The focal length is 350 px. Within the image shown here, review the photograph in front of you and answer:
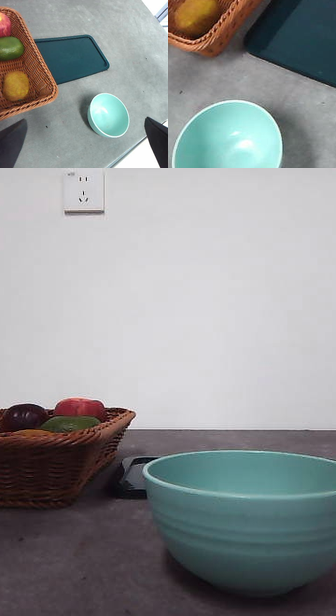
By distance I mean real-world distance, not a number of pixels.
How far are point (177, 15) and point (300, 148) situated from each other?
0.259 m

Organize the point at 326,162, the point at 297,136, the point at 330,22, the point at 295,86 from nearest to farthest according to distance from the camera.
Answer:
the point at 326,162
the point at 297,136
the point at 295,86
the point at 330,22

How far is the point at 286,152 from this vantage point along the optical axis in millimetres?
404

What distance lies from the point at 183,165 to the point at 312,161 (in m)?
0.141

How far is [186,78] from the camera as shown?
0.501 metres

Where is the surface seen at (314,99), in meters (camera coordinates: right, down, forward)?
(0.075, 0.019, 0.428)

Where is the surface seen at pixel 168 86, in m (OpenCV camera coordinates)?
(-0.122, 0.003, 0.504)

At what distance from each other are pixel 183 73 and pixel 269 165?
202 mm

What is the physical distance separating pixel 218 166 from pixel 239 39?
0.196m

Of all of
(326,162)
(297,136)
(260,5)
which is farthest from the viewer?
(260,5)

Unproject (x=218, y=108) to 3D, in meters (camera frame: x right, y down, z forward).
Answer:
(-0.037, 0.028, 0.393)

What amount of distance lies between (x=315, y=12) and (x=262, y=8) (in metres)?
0.084

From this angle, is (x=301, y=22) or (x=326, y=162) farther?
(x=301, y=22)

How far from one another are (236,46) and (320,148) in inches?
7.76

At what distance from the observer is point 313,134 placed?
40.6 centimetres

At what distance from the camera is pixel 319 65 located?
0.447 meters

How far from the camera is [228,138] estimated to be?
1.355ft

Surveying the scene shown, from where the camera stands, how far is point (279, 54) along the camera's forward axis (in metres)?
0.474

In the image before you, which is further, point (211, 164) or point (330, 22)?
point (330, 22)

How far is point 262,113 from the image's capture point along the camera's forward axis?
1.216 feet

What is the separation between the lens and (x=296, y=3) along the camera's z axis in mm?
515

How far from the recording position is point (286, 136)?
414 millimetres
